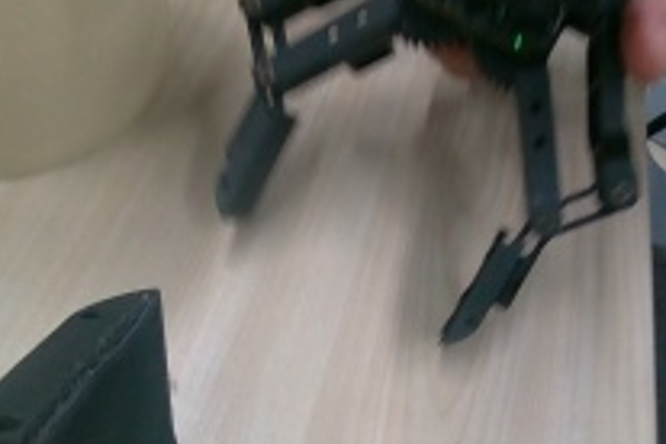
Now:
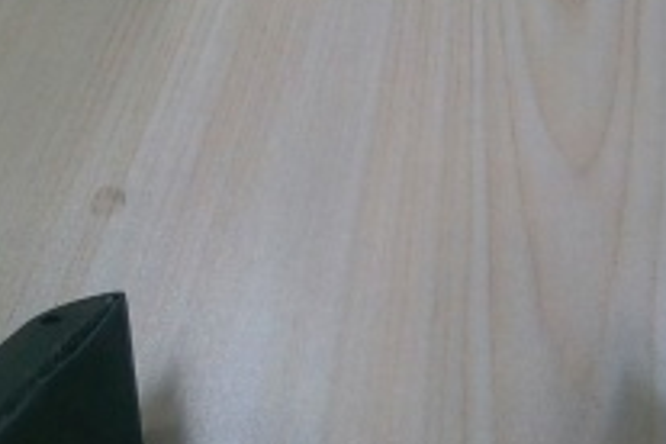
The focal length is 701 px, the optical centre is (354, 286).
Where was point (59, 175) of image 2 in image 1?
hidden
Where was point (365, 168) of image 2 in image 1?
[319, 392]
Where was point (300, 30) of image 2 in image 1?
[294, 290]
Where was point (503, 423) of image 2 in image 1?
out of view
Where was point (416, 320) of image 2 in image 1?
out of view
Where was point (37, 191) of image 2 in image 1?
hidden
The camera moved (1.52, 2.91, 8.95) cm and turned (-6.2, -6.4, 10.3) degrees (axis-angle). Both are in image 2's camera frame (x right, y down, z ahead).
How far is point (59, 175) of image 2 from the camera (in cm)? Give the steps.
Match in image 1: hidden, so can't triangulate
Depth: about 12.4 cm
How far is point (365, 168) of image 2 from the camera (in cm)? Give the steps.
Match in image 1: (319, 392)
Lens distortion: small
With the camera's turn undone = (319, 392) rotated by (6.2, 6.4, -10.3) degrees = (410, 313)
Disparity in y = 313 - 168 = 145 px
Pixels from centre = 313 - 286 = 27 px
Depth = (focal length * move down - pixels from centre * move ahead) / disparity = (701 * 2.91 - 27 * 8.95) / 145 = (2039.91 - 241.65) / 145 = 1798.26 / 145 = 12.4 cm
